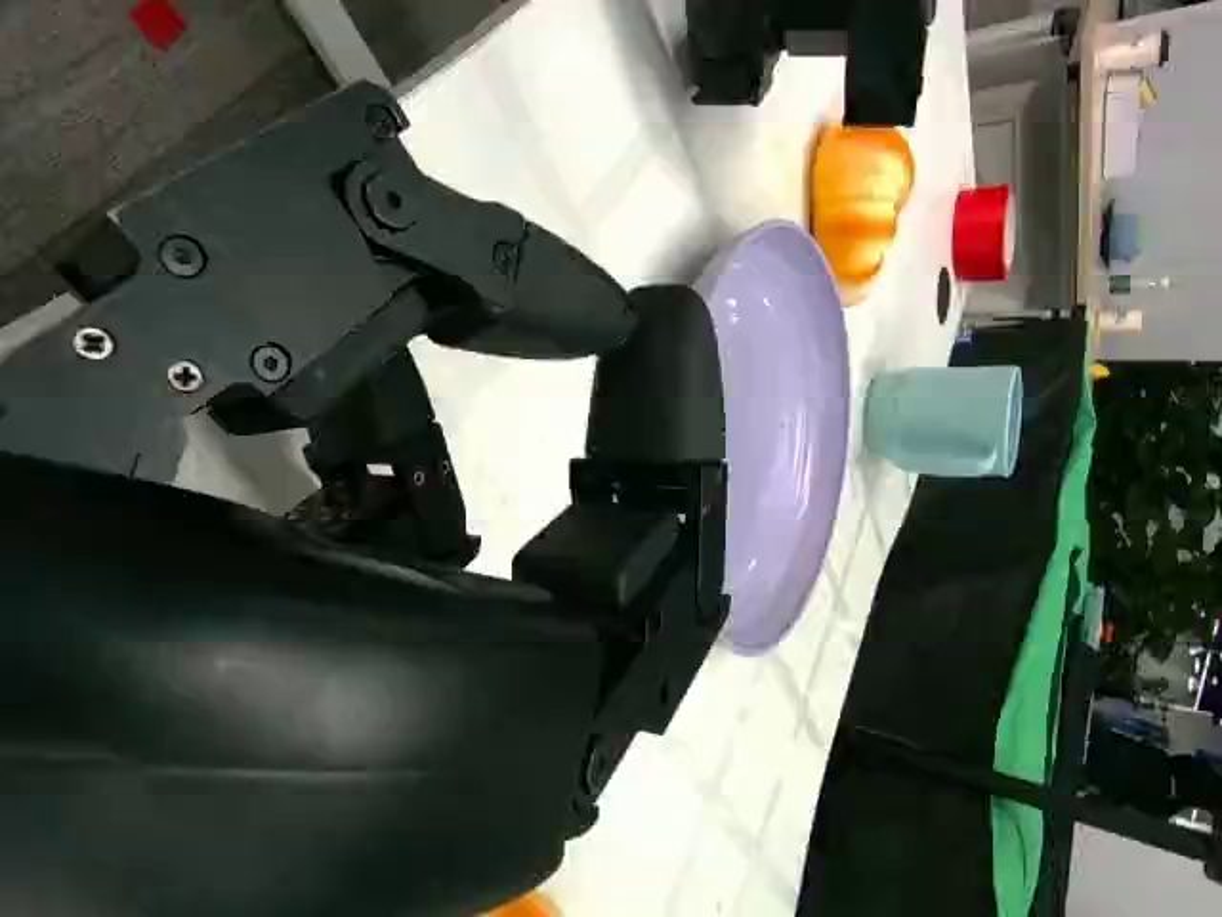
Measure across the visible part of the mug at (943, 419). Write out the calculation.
True size ≈ 7.7 cm
Endpoints: (943, 367), (943, 476)
Apparent size = 476 − 367 = 109 px
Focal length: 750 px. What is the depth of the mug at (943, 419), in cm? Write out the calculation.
Distance = focal length × true size ÷ apparent size = 750 × 7.7 ÷ 109 = 53.0 cm
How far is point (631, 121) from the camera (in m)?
0.270
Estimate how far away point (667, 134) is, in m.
0.292
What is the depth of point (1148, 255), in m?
2.036
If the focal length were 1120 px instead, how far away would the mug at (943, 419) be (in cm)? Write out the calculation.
Distance = focal length × true size ÷ apparent size = 1120 × 7.7 ÷ 109 = 79.1 cm
